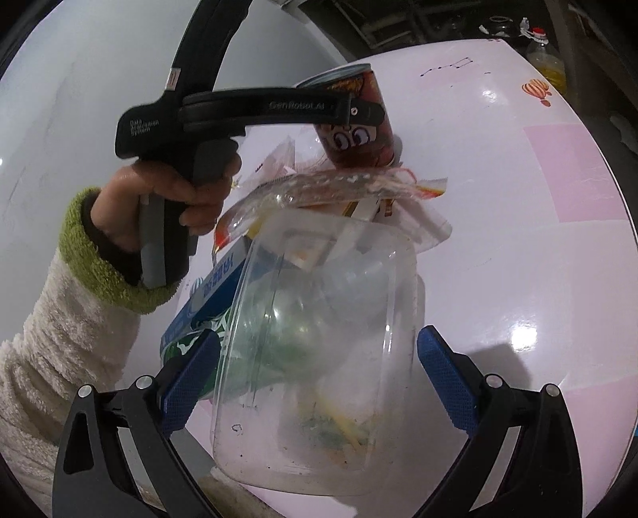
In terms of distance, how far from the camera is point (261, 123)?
0.106 m

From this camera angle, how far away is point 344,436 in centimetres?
14.0

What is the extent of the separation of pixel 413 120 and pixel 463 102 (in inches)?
2.46

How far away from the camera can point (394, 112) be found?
0.778 feet

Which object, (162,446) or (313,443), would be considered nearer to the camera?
(162,446)

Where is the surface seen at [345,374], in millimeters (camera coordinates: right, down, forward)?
(21, 81, 162)

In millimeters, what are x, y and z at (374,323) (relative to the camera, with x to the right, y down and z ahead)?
(41, 43, 162)

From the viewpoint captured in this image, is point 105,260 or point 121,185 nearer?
point 121,185

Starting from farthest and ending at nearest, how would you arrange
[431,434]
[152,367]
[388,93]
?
[152,367] > [388,93] > [431,434]

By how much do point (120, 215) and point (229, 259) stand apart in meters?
0.120

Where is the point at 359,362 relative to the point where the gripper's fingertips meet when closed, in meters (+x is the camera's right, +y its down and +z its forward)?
(0.030, 0.033, 0.030)

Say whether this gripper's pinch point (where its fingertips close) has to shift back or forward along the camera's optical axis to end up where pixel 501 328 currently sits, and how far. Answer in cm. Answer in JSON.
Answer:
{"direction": "back", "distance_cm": 2.0}

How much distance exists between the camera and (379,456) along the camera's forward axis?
0.119 meters

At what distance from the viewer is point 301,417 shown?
166 millimetres

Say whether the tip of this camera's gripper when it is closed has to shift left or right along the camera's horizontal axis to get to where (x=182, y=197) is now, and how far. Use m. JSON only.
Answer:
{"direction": "left", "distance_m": 0.086}

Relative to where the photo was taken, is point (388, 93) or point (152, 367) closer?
point (388, 93)

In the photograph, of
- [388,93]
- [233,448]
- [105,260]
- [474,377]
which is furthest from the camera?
[388,93]

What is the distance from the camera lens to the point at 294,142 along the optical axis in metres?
0.350

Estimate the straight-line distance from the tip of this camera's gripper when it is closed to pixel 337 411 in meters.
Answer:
0.076

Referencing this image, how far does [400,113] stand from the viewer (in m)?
0.230

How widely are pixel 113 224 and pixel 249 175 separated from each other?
30.4cm

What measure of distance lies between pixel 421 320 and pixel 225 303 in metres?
0.179

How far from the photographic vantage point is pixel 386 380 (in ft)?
0.466

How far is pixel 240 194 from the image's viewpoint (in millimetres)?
386

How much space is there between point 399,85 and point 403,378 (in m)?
0.339

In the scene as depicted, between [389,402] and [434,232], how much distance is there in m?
0.121

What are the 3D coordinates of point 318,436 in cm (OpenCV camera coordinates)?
(0.2, 13.2, 15.1)
